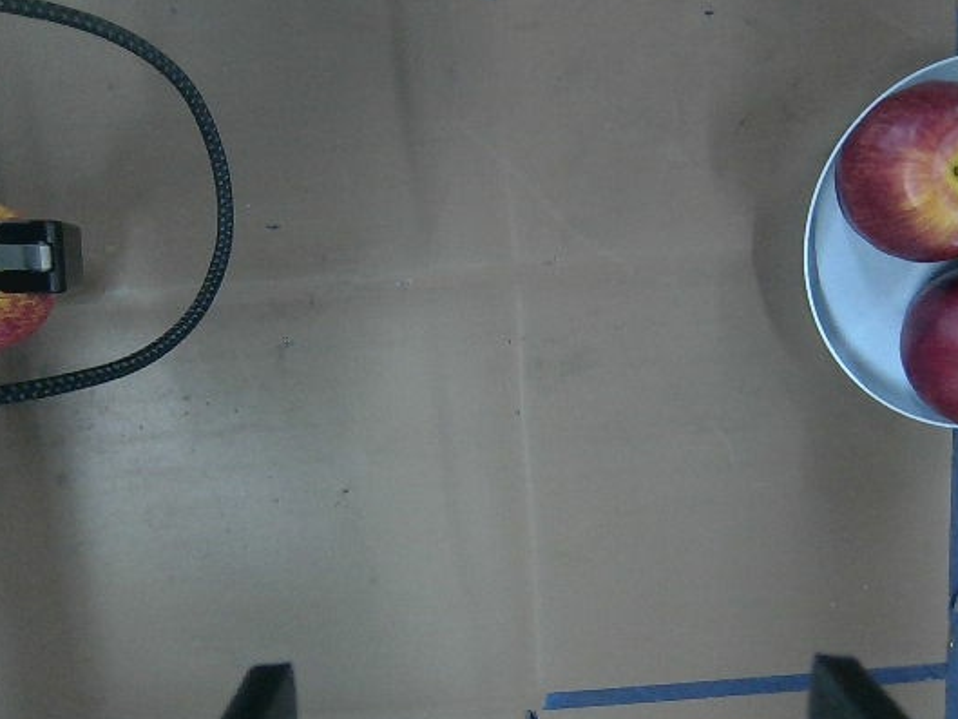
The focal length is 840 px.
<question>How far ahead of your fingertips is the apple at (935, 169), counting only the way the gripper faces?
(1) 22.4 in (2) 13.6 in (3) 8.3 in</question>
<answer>(3)</answer>
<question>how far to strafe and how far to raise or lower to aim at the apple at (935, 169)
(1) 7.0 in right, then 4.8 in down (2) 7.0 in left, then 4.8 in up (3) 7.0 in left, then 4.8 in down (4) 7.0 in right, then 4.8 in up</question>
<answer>(4)</answer>
